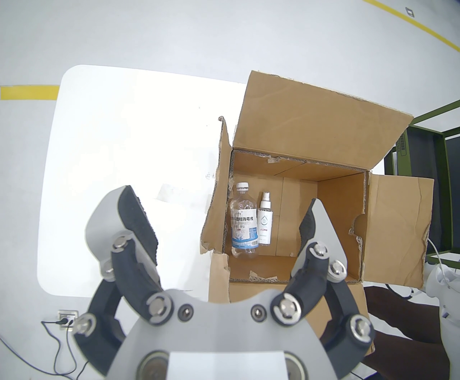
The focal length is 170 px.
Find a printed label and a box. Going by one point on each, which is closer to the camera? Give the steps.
Printed label: at (243, 219), depth ≈ 39.5 cm
Box: at (304, 141), depth ≈ 30.3 cm
Comparison: 30.3 < 39.5
Answer: box
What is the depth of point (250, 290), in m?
0.289
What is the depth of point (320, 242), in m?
0.082
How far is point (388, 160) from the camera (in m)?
1.143
